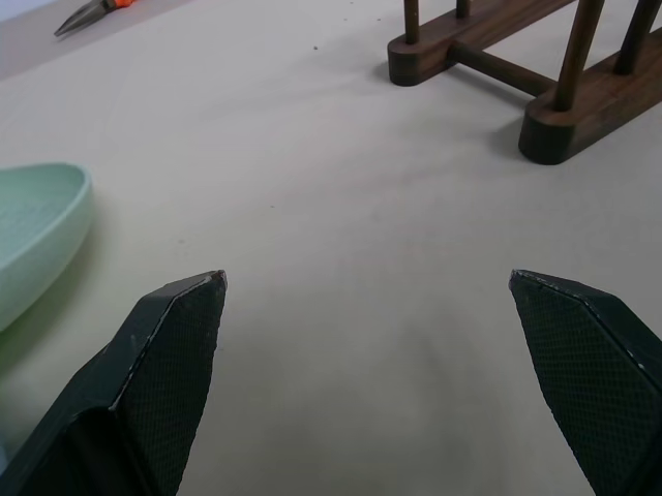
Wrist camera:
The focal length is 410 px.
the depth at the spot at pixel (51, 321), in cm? That's 15.5 cm.
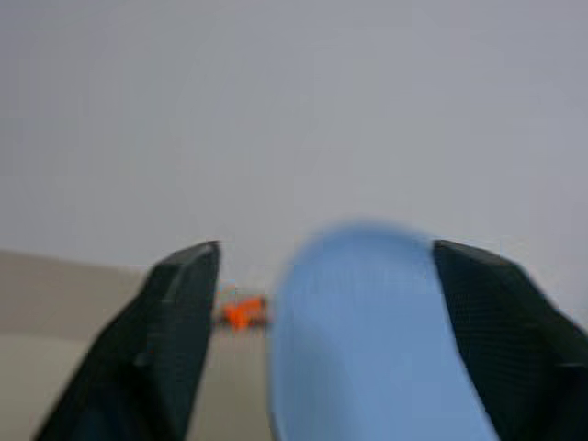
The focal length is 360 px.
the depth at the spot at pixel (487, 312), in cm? That's 7.7 cm.
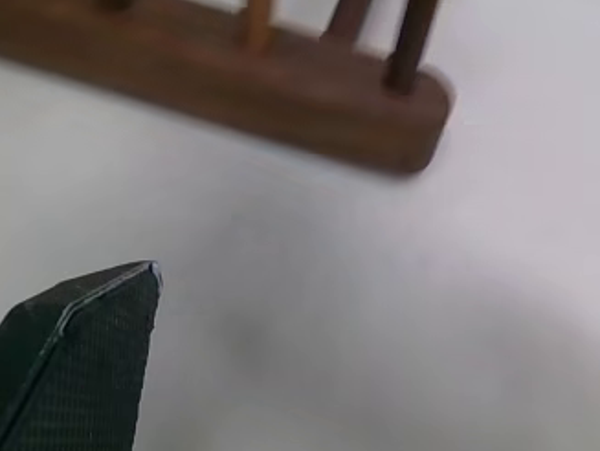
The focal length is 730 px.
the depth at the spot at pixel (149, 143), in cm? That's 18.2 cm.
